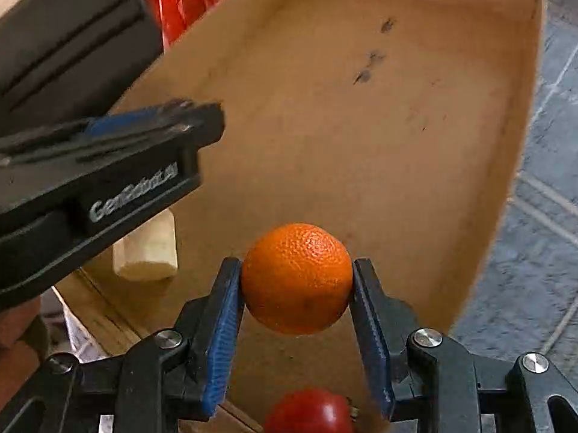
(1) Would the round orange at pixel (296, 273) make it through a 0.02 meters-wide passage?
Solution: no
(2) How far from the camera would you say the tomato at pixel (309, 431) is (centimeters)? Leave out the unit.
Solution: 10.3
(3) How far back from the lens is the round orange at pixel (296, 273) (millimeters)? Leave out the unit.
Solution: 104
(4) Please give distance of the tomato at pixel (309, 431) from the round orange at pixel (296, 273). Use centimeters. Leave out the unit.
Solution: 5.9
